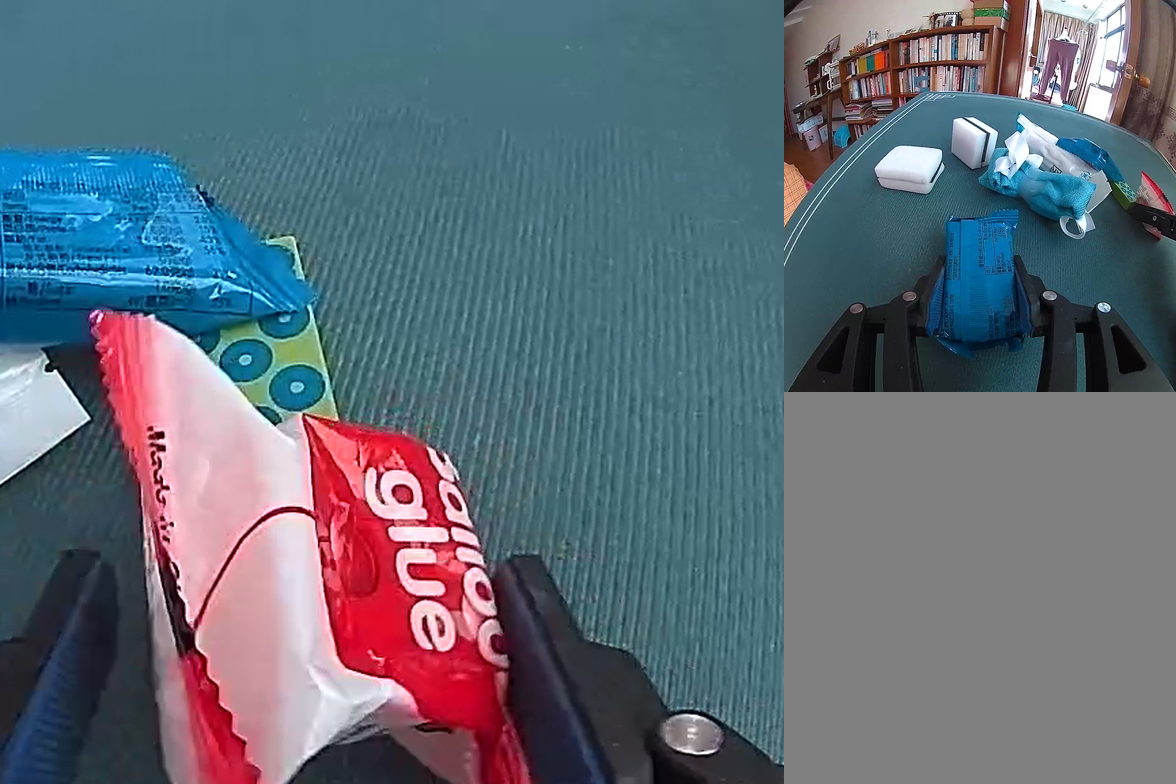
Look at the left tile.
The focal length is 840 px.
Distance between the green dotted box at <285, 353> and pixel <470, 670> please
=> 7.0 centimetres.
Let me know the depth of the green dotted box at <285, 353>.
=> 14.8 centimetres.
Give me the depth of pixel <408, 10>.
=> 24.4 centimetres.
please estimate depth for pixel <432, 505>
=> 11.0 centimetres.
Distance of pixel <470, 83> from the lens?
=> 21.8 centimetres.
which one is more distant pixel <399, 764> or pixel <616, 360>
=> Pixel <616, 360>.
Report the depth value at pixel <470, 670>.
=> 10.0 centimetres.
